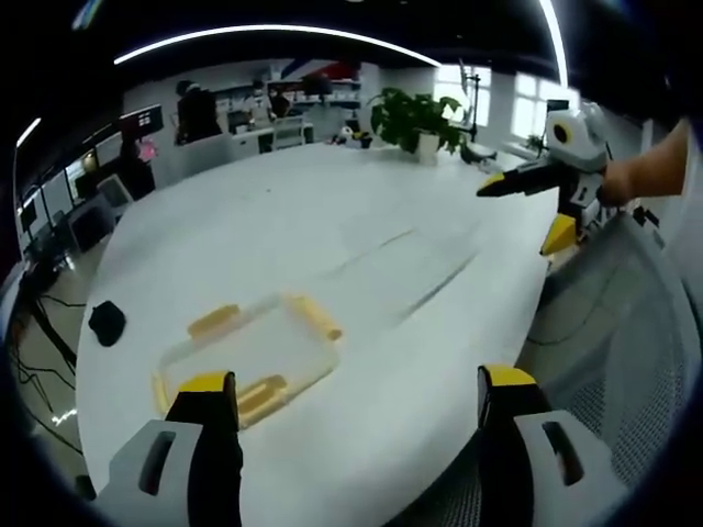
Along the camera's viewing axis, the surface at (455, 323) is 22.8 centimetres out.
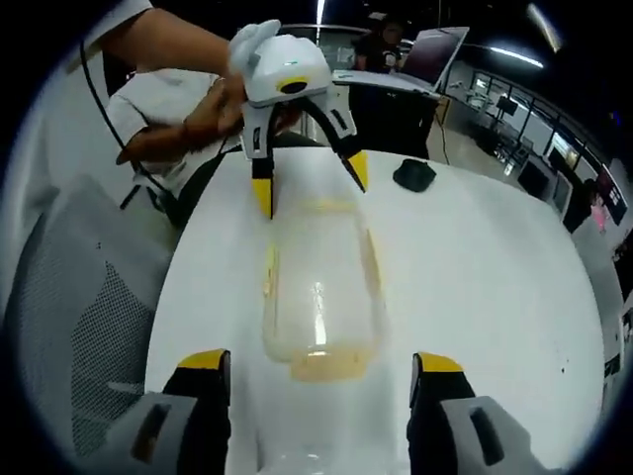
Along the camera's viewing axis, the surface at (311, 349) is 16.5 centimetres out.
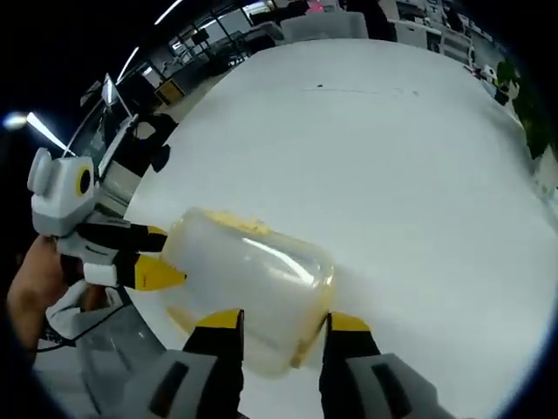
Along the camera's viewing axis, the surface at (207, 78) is 276.4 centimetres out.
